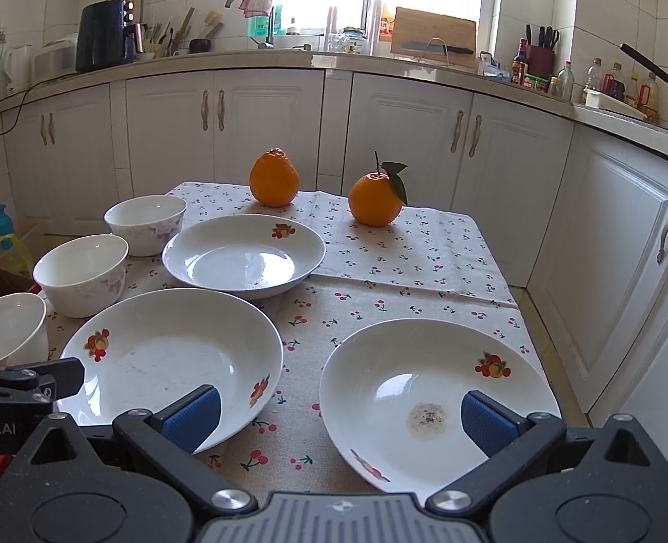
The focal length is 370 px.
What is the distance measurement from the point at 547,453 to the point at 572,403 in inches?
42.81

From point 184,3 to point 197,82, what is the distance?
2.333 feet

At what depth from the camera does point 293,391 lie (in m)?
0.279

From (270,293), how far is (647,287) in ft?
2.686

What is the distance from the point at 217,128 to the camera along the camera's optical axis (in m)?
1.199

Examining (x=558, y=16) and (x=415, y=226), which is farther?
(x=558, y=16)

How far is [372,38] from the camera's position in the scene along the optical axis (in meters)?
1.367

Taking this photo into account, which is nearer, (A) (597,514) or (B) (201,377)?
(A) (597,514)

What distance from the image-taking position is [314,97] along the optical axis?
1.119 metres

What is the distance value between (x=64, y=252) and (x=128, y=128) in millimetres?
1124

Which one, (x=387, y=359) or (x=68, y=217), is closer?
(x=387, y=359)

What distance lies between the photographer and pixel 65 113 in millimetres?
1180

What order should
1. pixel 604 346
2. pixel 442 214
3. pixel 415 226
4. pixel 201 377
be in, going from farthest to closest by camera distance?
pixel 604 346 → pixel 442 214 → pixel 415 226 → pixel 201 377

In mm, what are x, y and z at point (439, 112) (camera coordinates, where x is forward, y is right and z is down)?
(1092, 331, -514)

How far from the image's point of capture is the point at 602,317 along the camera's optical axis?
2.662ft

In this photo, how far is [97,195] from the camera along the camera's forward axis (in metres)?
1.370

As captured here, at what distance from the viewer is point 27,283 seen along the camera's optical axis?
80.3 cm

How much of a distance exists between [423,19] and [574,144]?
0.825 metres

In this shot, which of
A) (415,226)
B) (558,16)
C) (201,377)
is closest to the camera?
(201,377)

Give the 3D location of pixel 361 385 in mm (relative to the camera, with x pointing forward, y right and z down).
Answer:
(278, 21, 87)

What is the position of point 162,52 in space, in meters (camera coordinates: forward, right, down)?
(1.431, -0.808, -1.059)

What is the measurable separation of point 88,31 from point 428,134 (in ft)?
4.498

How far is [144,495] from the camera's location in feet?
0.163
